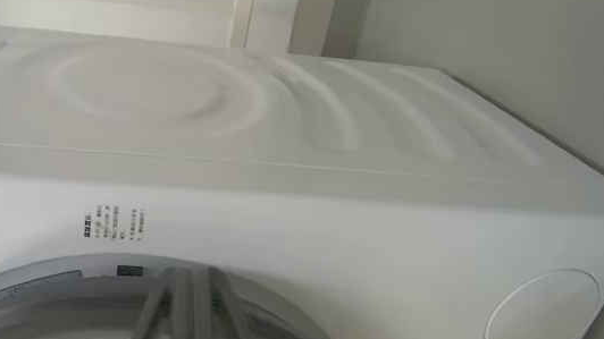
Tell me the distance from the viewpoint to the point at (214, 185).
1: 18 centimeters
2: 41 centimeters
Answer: 2
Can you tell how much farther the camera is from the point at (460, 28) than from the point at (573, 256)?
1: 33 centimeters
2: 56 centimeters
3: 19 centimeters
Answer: 1
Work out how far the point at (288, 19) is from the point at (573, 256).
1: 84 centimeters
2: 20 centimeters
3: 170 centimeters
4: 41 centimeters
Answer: 1
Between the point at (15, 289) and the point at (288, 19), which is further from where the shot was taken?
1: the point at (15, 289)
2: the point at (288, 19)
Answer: 2
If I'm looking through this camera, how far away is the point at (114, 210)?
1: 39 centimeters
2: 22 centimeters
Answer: 1
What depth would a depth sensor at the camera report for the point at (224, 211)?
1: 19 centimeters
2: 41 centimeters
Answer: 2
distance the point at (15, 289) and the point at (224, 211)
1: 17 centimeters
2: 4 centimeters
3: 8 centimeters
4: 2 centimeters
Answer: 1
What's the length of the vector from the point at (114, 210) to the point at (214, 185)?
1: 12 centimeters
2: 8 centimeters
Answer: 2
